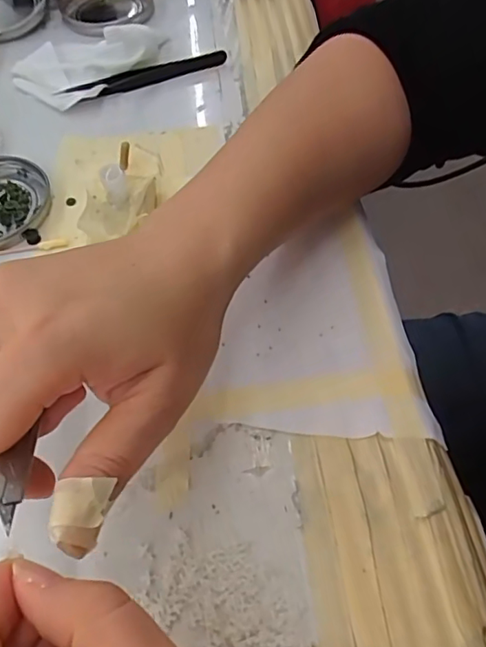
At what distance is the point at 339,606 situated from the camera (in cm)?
20.6

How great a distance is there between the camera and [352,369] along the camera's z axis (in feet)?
0.883

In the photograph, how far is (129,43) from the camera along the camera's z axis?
40.8 cm

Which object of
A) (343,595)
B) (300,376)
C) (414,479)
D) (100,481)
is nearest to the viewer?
(100,481)

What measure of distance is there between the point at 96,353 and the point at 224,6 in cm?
41.8

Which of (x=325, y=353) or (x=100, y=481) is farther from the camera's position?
(x=325, y=353)

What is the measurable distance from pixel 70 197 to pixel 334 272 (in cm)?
17.2

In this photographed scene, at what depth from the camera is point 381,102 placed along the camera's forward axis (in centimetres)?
29.1

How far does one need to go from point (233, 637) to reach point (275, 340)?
139mm

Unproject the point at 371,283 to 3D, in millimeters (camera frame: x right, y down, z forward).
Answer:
(69, -21, 302)

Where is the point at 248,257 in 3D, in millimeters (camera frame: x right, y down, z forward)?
(2, -27, 229)

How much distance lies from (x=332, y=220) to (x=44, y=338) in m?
0.200

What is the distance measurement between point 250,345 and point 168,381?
10.4 centimetres

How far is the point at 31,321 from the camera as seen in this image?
0.525 feet

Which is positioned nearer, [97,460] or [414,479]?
[97,460]

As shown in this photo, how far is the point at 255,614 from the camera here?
20.4 cm

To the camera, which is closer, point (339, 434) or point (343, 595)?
point (343, 595)

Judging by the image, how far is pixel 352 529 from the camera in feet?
0.720

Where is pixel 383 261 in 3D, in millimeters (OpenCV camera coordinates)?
(78, -33, 311)

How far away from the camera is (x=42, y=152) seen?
389 mm

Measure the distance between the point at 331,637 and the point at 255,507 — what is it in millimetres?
58

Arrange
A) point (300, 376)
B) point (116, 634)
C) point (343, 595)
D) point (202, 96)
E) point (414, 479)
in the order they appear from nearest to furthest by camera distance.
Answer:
point (116, 634) → point (343, 595) → point (414, 479) → point (300, 376) → point (202, 96)

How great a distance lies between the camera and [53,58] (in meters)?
0.424
